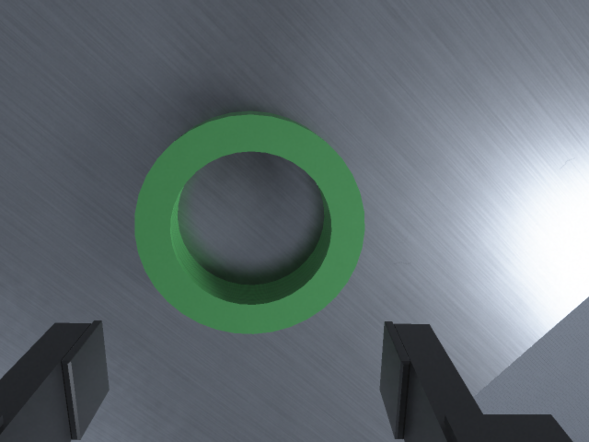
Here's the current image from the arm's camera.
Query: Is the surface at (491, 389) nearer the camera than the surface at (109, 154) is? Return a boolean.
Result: False
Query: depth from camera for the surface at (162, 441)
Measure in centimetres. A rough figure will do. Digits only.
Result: 29
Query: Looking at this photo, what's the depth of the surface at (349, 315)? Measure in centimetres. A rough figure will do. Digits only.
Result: 27
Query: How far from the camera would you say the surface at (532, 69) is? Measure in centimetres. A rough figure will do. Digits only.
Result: 24
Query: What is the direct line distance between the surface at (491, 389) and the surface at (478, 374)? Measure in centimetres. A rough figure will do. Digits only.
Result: 112
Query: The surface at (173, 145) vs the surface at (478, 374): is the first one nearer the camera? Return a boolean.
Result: True
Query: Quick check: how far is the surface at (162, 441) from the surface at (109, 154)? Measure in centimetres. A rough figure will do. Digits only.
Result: 17
